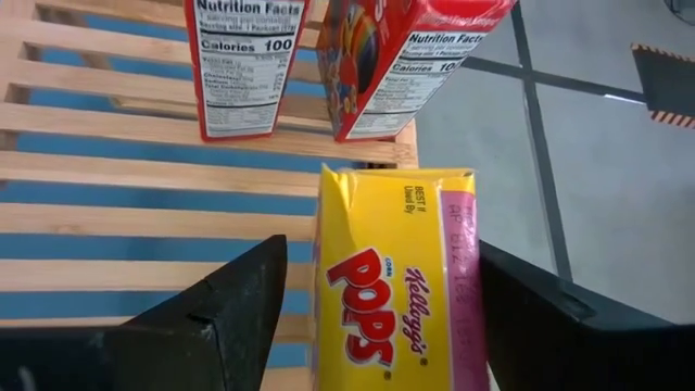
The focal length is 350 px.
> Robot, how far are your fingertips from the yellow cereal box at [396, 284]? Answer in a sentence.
The separation between the fingertips and the yellow cereal box at [396, 284] measures 1.0 inches.
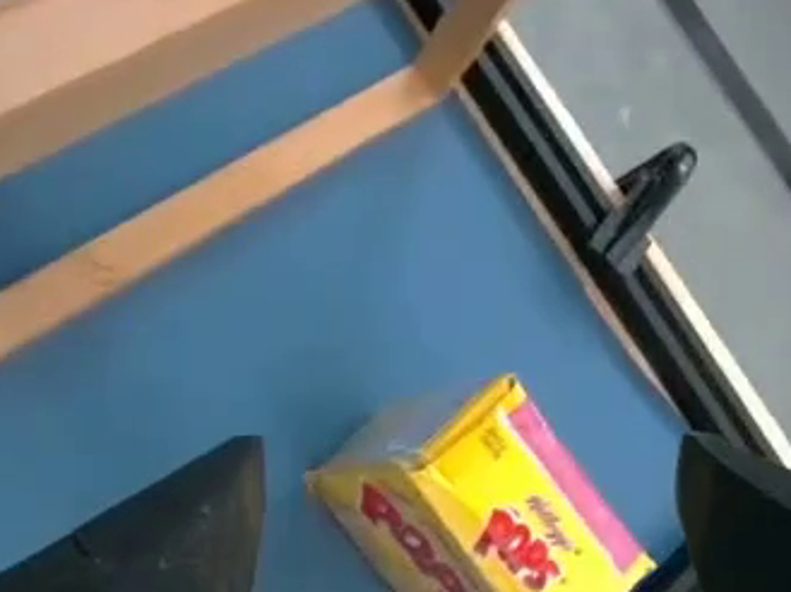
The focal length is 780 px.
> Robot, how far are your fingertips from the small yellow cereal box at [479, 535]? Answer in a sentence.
The separation between the fingertips and the small yellow cereal box at [479, 535] measures 3.8 inches.
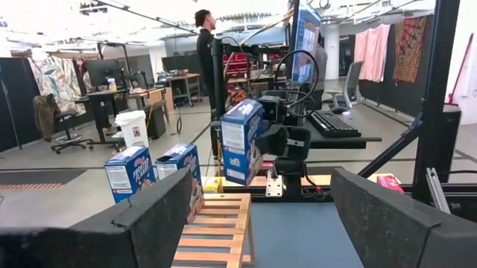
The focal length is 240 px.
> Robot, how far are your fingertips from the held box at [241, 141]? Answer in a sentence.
The separation between the fingertips and the held box at [241, 141] measures 11.2 inches.
